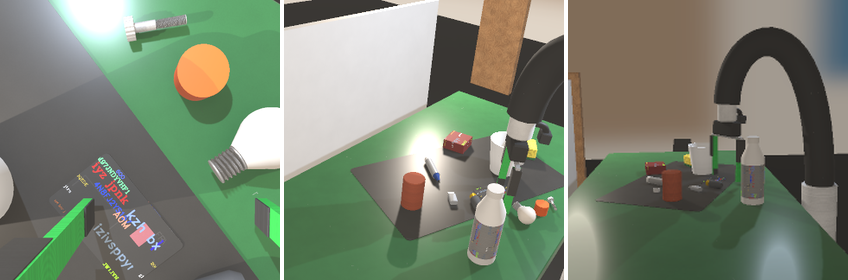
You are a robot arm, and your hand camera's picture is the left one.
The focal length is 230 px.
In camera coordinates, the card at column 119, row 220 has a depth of 164 mm.
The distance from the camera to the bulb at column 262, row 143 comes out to 123 mm.
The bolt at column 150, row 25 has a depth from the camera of 144 mm.
